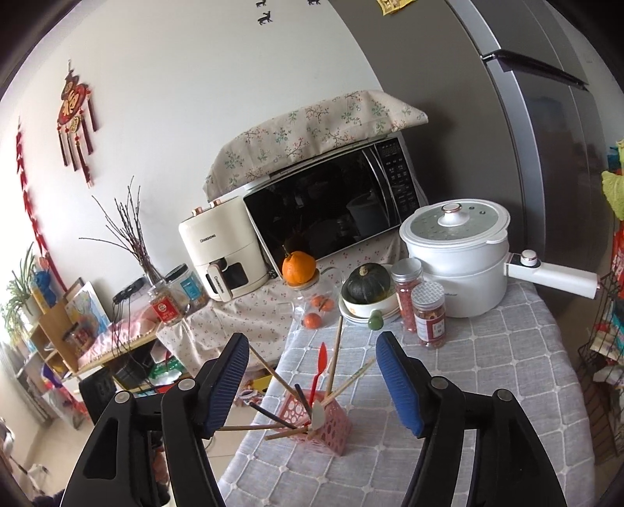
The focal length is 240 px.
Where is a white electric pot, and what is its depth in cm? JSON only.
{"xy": [460, 243], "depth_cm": 32.7}
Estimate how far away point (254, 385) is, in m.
0.771
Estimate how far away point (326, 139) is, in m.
0.515
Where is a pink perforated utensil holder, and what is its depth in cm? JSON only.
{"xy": [330, 439], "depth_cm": 27.4}
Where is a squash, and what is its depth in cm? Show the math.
Pixel: (369, 284)
Opposite edges: (361, 265), (371, 303)
Size in pixels = sqrt((371 - 361)**2 + (303 - 265)**2) = 39 px
Real size ~ 8.3 cm
Depth = focal length * real size / size in pixels = 240 * 8.3 / 39 = 51.1 cm
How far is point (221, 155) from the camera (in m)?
0.491
